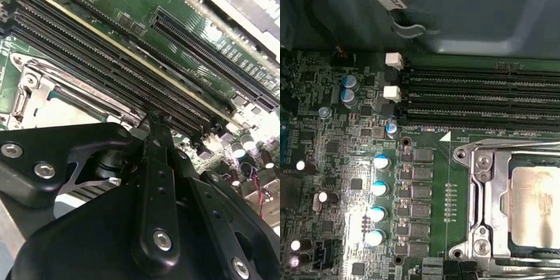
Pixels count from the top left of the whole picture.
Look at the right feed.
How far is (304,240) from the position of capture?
0.551ft

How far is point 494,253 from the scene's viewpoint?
0.528 feet

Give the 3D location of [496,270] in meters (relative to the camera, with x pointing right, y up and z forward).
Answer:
(0.041, -0.070, 0.163)

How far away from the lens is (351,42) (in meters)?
0.193

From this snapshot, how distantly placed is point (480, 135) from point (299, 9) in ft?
0.377

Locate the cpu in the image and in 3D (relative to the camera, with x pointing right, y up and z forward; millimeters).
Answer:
(547, 206), at (69, -36, 163)

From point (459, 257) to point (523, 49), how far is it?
127 mm

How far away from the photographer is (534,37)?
0.176 metres

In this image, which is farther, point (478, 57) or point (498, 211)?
point (478, 57)

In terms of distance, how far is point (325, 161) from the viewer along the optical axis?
185 millimetres

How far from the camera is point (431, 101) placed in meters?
0.187

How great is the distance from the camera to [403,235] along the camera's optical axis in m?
0.171

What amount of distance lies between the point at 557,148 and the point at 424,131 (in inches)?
3.04

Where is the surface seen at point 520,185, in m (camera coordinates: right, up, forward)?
(0.055, -0.025, 0.167)

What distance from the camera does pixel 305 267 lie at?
0.560ft

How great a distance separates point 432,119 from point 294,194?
8.7 cm

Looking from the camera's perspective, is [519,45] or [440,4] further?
[519,45]
